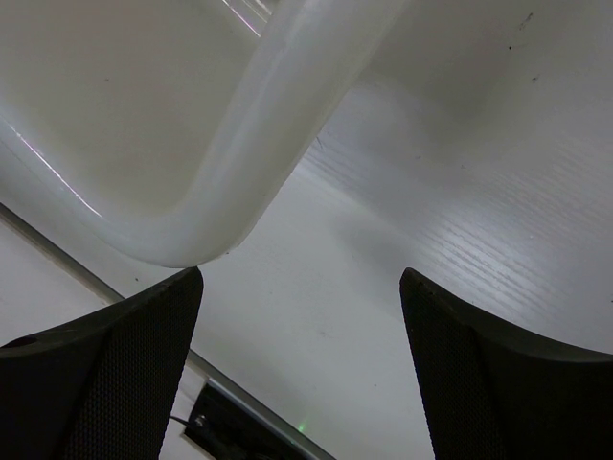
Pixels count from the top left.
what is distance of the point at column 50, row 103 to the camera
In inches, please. 4.6 inches
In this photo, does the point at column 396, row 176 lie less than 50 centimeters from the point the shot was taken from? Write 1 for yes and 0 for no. 1
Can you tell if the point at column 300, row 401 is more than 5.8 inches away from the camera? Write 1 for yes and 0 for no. 1
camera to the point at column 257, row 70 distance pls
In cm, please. 7.1 centimeters
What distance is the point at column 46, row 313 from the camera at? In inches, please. 17.3 inches
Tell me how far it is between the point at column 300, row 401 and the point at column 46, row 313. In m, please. 0.333 meters
